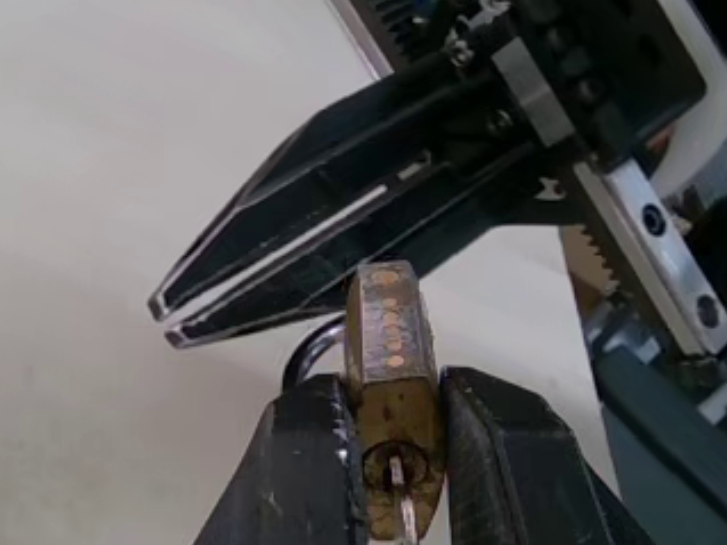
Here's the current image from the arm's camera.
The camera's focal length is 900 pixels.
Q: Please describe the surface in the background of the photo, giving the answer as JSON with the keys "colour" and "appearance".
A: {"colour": "off-white", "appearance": "plain and mostly smooth"}
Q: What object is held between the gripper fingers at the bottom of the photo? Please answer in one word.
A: Padlock
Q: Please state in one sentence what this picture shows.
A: The picture shows a brass padlock with a key in it held between dark gripper fingers, with another black robotic gripper nearby above a pale surface.
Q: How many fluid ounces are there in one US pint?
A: There are 16 US fluid ounces in one US pint.
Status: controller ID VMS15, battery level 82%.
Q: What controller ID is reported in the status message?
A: The controller ID is VMS15.
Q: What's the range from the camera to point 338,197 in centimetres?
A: around 13.3 centimeters
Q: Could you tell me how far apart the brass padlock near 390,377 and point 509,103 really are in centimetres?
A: around 7.2 centimeters
